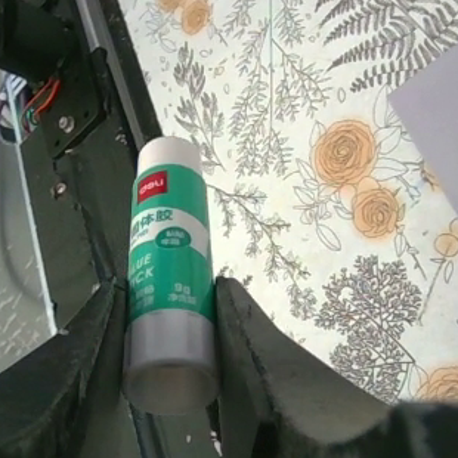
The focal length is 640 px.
- width check, the glue stick vs 29 mm: is it wider
- No
